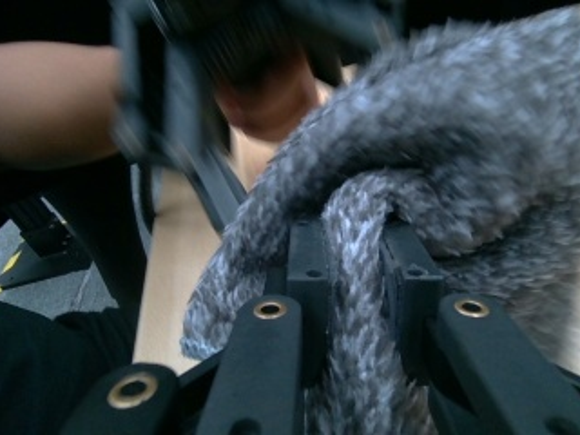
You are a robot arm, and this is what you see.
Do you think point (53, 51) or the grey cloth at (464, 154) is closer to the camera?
the grey cloth at (464, 154)
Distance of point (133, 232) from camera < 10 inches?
no
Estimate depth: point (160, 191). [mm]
approximately 376 millimeters
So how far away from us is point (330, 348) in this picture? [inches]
approximately 2.9 inches
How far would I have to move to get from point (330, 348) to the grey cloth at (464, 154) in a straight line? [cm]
approximately 4.7 centimeters
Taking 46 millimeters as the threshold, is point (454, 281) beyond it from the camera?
yes
